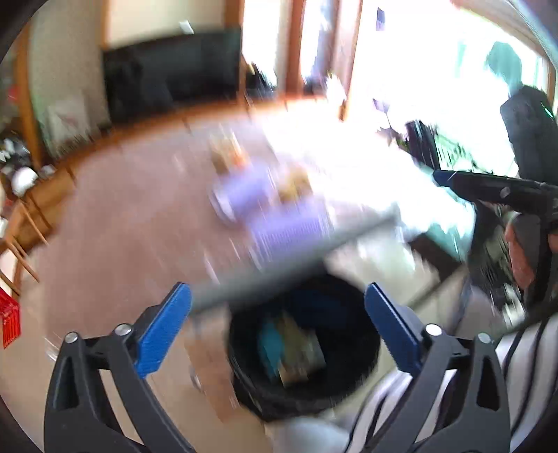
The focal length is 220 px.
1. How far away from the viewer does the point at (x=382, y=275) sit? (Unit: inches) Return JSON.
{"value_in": 44.4}
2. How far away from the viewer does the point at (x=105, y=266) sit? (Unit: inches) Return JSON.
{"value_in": 7.3}
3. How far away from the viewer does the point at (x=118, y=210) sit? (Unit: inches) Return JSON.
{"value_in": 9.7}
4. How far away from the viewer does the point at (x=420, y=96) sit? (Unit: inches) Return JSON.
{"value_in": 71.0}
